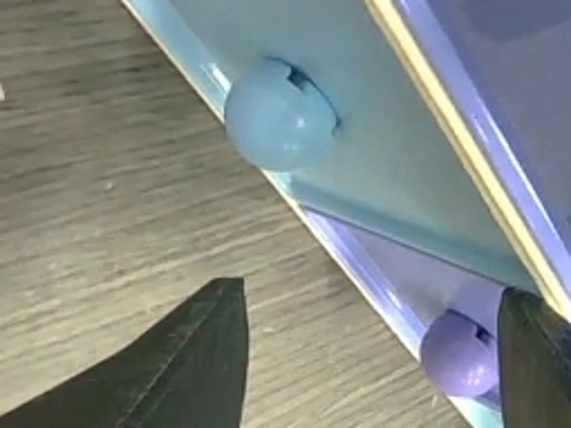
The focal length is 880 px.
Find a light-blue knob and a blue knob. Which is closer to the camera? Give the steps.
Light-blue knob: at (278, 108), depth ≈ 14.4 cm
Blue knob: at (453, 350), depth ≈ 18.0 cm
Compare the depths: 14.4 < 18.0
Answer: light-blue knob
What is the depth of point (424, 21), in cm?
10.8
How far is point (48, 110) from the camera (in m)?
0.16
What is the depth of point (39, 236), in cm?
16.7
